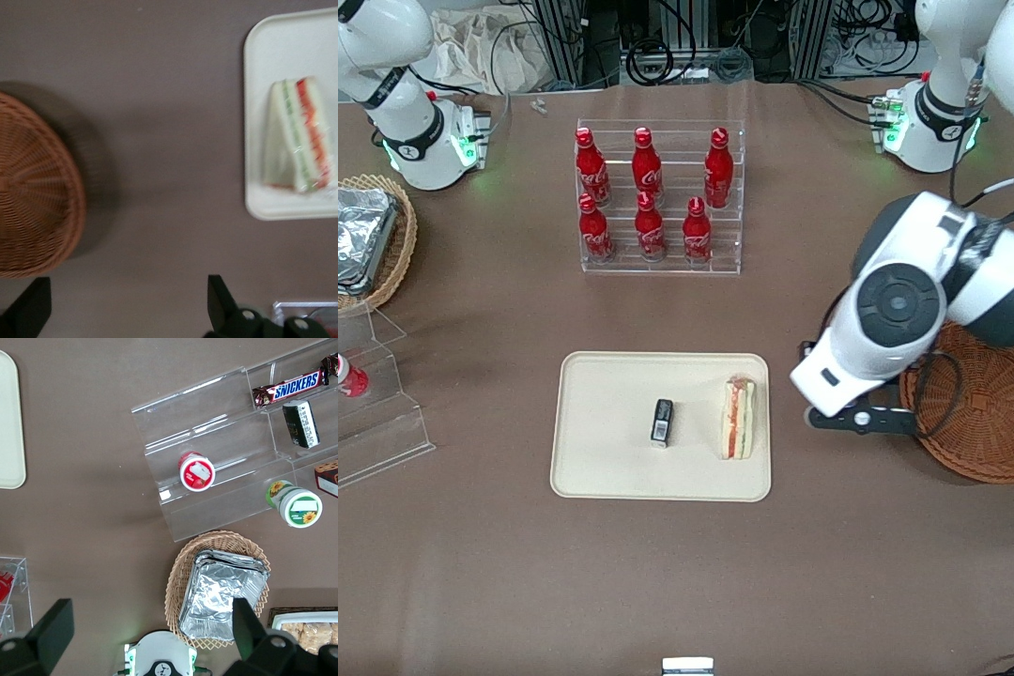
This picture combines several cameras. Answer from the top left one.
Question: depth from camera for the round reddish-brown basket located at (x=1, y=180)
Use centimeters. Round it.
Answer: approximately 42 centimeters

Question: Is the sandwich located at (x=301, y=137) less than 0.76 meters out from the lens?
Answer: yes

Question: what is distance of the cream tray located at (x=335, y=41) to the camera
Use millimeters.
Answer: approximately 327 millimeters

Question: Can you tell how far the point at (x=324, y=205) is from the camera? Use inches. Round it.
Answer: approximately 16 inches

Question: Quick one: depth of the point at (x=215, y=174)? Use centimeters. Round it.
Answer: approximately 40 centimeters

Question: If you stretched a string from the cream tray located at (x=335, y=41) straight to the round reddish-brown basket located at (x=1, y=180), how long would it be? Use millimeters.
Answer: approximately 502 millimeters

